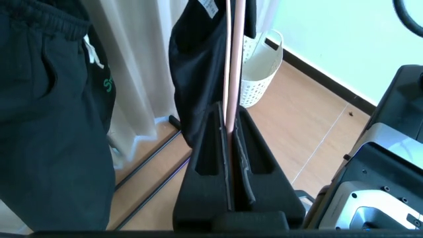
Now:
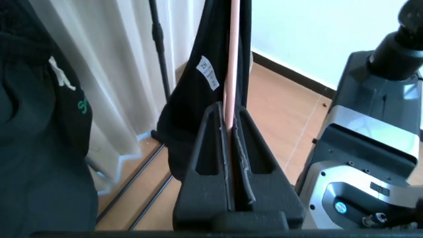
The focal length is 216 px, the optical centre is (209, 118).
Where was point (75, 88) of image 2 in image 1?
[103, 67]
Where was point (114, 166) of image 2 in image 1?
[129, 145]
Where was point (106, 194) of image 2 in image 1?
[119, 170]
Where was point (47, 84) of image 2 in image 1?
[80, 60]
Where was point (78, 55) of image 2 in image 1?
[110, 32]
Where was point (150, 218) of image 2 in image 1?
[158, 201]
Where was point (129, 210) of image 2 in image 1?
[138, 190]
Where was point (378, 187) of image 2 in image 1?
[416, 220]
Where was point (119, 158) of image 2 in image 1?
[135, 138]
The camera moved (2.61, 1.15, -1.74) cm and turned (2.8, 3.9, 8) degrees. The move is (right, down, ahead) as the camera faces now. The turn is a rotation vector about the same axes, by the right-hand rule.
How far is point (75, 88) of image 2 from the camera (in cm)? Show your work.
In image 1: (103, 67)
Lens distortion: small
With the camera's turn undone = (103, 67) rotated by (-2.8, -3.9, -8) degrees = (80, 93)
Disparity in x = 80 - 75 = 5 px, too small to triangulate
Depth: about 53.8 cm
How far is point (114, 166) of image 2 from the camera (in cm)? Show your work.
In image 1: (129, 145)
Lens distortion: small
With the camera's turn undone = (129, 145) rotated by (-2.8, -3.9, -8) degrees = (117, 169)
Disparity in x = 117 - 114 = 3 px, too small to triangulate
Depth: about 115.6 cm
